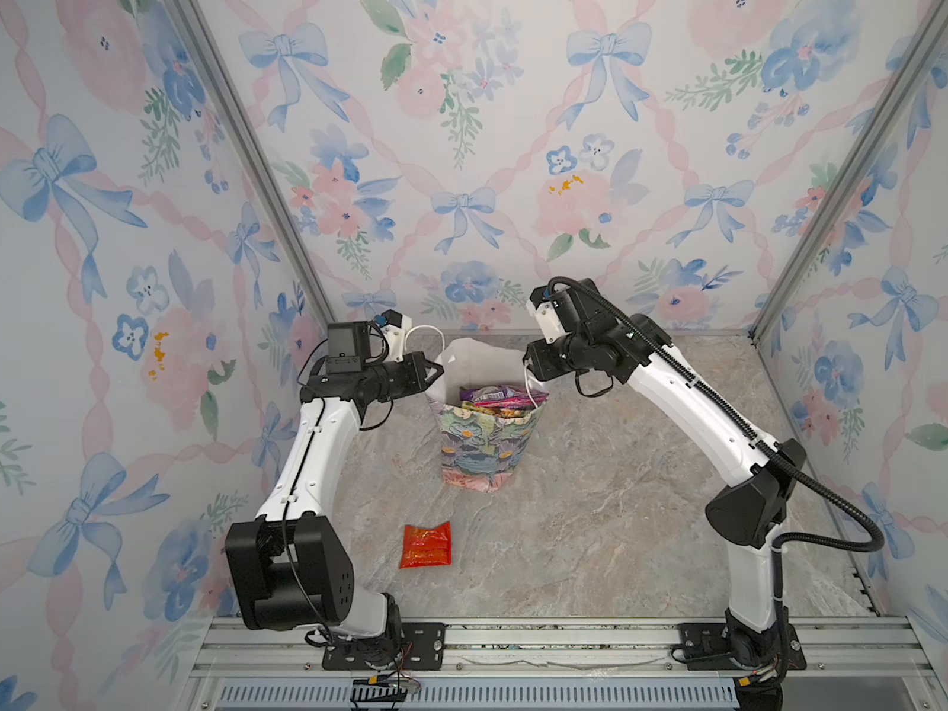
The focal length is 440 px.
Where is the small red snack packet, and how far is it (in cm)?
(421, 547), 84.7 cm
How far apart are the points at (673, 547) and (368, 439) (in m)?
0.693
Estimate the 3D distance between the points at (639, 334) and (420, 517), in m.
0.603
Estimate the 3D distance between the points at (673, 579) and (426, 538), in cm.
47.3
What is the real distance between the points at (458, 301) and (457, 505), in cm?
54.3
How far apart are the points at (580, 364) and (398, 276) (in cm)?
66.8
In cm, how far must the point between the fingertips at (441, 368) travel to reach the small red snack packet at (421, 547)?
34.4
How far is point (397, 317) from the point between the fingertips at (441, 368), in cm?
12.7
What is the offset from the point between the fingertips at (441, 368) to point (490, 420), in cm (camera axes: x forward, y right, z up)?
-6.9, 9.6, -9.0
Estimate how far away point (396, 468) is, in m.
0.969
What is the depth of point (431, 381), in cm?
78.5
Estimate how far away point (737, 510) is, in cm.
51.4
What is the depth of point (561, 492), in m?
0.940
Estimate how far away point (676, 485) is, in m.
0.944
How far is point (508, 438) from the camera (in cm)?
79.4
